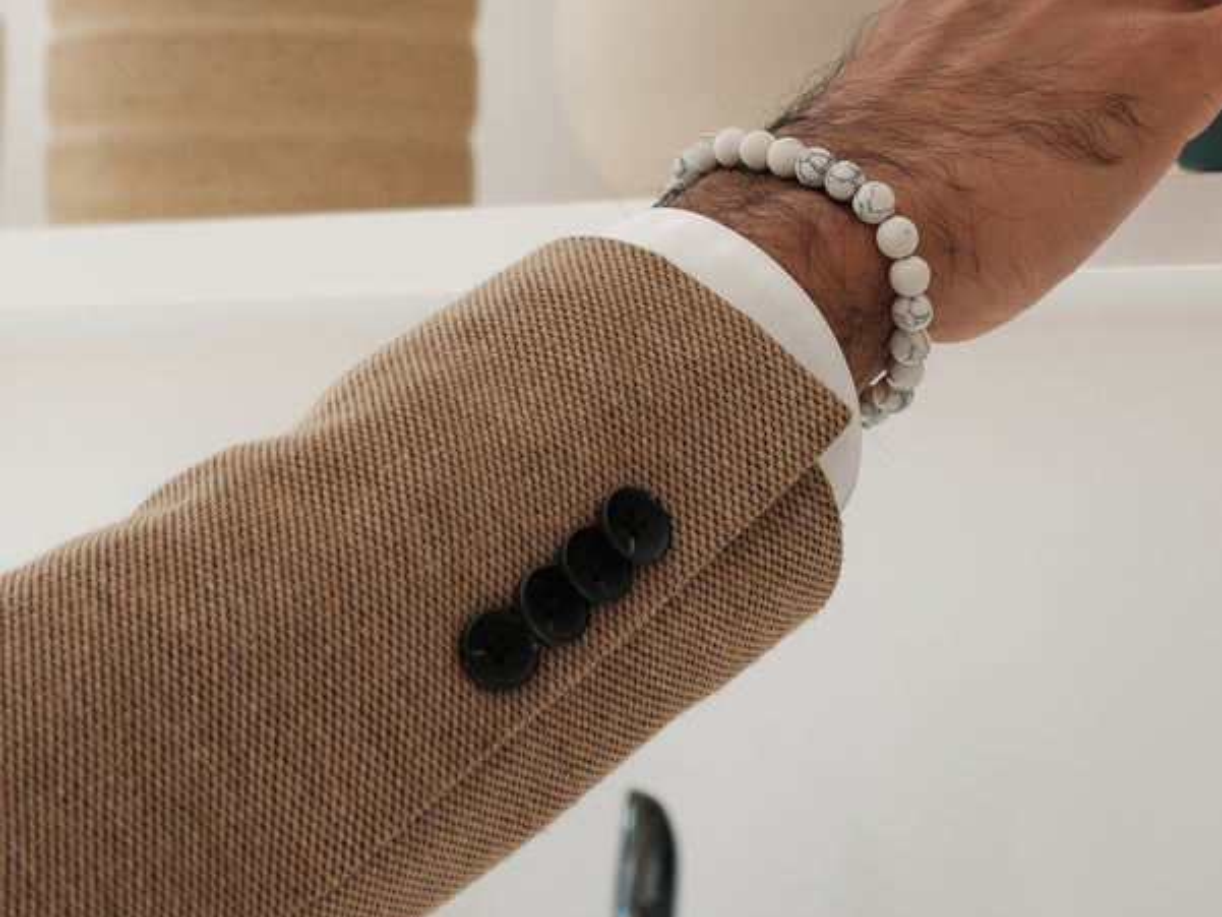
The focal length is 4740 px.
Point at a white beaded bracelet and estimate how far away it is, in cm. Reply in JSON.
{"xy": [871, 212], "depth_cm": 116.7}
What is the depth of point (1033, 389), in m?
1.527
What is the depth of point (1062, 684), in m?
1.505
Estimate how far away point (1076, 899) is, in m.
1.489
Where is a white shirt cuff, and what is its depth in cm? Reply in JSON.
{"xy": [763, 308], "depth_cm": 114.6}
